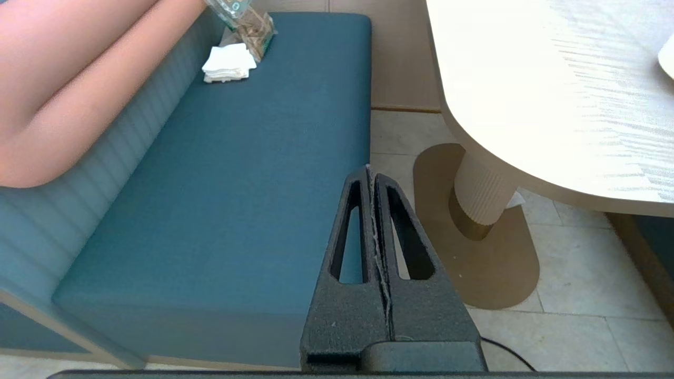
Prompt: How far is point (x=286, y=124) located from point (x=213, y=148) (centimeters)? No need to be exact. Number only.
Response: 18

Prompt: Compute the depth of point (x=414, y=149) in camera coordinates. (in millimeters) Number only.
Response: 1481

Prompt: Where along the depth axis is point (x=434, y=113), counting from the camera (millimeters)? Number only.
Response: 1648

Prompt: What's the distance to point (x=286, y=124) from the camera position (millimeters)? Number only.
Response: 862

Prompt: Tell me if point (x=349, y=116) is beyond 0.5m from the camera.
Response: yes

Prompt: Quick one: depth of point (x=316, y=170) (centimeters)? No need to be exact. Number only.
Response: 75

